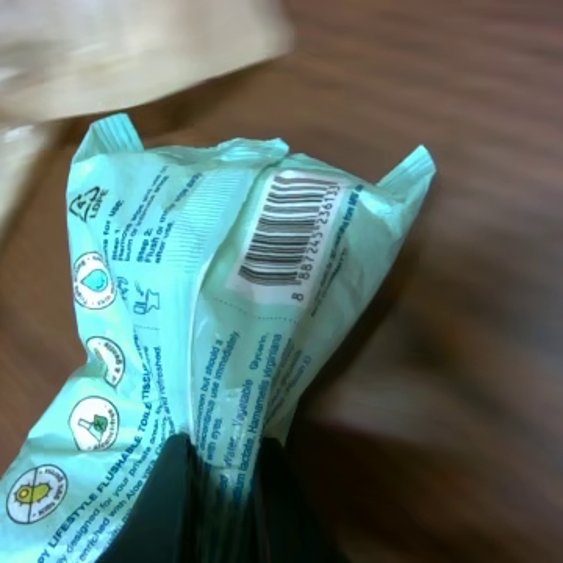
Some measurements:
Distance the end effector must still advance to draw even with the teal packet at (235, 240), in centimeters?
I'd say 1.4 cm.
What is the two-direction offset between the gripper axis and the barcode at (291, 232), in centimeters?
The alignment correction needed for the barcode at (291, 232) in the gripper's frame is 0.9 cm right and 4.1 cm up.
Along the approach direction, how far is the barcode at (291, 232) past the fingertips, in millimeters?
It's 14 mm.
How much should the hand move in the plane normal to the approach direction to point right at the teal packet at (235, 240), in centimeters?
It's 0.1 cm left and 4.0 cm up in the gripper's frame.
